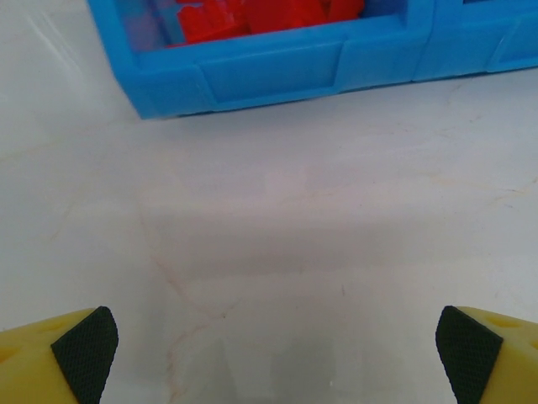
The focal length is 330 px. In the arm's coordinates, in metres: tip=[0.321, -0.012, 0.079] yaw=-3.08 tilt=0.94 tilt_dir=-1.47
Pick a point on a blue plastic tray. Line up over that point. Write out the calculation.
Blue plastic tray: pixel (404, 41)
Where the gripper would land: (284, 344)
Offset right in the picture ≈ 0.062 m
Offset up in the picture ≈ 0.124 m
Picture right, in the arm's axes = (cos(yaw), sin(yaw)) = (cos(-3.08), sin(-3.08)) = (-0.998, -0.062)
Picture up, in the arm's axes = (-sin(yaw), cos(yaw)) = (0.062, -0.998)
Move = offset right · picture right + offset up · picture up = 0.062 · (-0.998, -0.062) + 0.124 · (0.062, -0.998) = (-0.054, -0.128) m
Goal = tip + move = (0.321, -0.012) + (-0.054, -0.128) = (0.267, -0.140) m
Distance to move = √((-0.054)² + (-0.128)²) = 0.139 m
Already lined up (within 0.02 m)? 0.139 ≥ 0.02, so no
